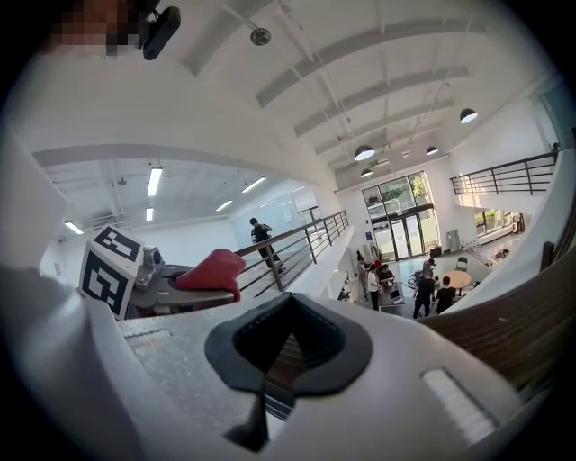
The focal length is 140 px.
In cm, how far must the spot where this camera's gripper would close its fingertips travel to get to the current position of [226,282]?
11.8

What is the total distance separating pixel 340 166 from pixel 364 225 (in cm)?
327.8

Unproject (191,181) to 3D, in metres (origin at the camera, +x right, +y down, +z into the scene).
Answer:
(-3.448, -1.560, 3.864)

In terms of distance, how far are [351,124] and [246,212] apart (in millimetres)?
5466

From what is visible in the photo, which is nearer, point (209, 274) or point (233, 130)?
point (209, 274)

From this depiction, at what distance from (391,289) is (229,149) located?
5.428m

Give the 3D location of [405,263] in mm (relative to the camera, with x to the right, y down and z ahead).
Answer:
(5714, 1833, 5612)

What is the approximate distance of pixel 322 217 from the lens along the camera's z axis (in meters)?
4.641

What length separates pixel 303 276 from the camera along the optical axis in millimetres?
2303

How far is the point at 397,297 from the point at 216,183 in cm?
728.4

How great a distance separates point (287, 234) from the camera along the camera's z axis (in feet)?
7.544

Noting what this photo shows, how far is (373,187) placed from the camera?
20.449 ft

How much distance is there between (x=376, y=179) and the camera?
5.808 m

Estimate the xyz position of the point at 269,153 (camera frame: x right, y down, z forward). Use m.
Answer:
(-0.402, -1.283, 2.174)

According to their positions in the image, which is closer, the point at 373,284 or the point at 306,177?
the point at 306,177

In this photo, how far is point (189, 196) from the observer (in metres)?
4.759

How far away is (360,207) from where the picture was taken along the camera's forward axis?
21.609 feet

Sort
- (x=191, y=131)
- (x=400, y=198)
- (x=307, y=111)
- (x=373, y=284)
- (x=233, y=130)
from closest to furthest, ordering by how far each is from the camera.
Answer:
(x=191, y=131) → (x=233, y=130) → (x=307, y=111) → (x=373, y=284) → (x=400, y=198)

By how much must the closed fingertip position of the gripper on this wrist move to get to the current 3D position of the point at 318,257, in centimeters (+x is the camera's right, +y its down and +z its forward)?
(61.0, 65.4, 303.7)

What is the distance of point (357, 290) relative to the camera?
200.86 inches

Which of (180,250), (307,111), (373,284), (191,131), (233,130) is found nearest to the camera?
(191,131)

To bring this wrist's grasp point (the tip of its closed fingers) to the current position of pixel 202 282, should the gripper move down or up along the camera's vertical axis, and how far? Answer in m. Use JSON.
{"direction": "down", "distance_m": 0.022}

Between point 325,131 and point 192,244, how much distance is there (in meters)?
6.805

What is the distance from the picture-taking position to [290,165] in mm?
2717

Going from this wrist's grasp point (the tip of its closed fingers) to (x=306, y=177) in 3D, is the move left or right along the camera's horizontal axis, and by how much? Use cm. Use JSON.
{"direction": "right", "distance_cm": 35.2}

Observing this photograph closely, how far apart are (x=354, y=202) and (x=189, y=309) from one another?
7504 mm

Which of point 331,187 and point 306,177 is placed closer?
point 306,177
